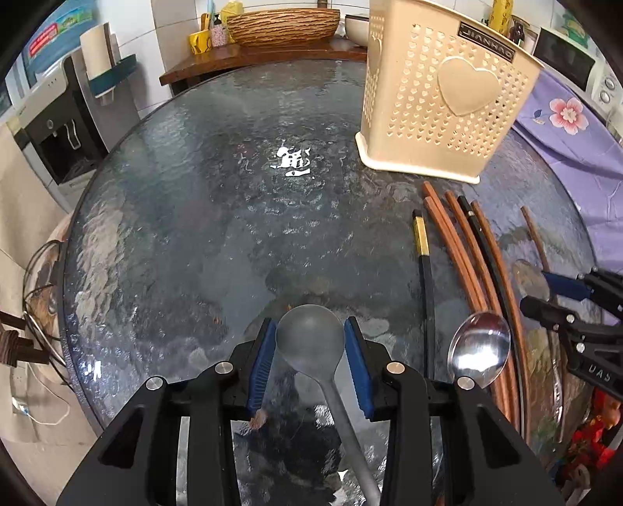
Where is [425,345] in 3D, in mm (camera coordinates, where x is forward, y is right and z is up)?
(127, 69, -51)

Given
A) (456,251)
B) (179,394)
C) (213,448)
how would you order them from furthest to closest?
(456,251)
(179,394)
(213,448)

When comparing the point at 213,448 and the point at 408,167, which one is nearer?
the point at 213,448

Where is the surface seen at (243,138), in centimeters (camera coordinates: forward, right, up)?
(22.4, -7.2, 13.1)

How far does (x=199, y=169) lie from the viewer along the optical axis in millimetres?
199

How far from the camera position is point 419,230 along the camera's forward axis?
158 mm

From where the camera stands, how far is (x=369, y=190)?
0.610ft

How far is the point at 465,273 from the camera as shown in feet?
0.466

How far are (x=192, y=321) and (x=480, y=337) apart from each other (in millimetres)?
171

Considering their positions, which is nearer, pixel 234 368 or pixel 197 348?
pixel 234 368

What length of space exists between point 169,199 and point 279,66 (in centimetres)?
41.2

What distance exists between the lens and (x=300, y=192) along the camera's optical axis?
0.600 ft

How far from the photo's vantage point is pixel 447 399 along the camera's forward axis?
61mm

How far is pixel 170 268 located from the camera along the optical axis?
0.148 m

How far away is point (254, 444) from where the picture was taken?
9.9 cm

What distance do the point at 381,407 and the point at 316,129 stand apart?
25.4 centimetres

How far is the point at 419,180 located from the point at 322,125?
0.123 metres

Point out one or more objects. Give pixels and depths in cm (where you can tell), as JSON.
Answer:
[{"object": "shiny wood-handled spoon", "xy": [479, 348], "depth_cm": 10.3}, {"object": "water dispenser", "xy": [58, 129]}, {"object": "round textured glass table", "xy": [195, 233]}, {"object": "grey matte spoon", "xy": [310, 340], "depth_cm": 12.1}, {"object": "wooden bowl", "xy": [282, 25]}, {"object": "beige perforated utensil holder", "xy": [440, 101], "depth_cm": 12.8}]
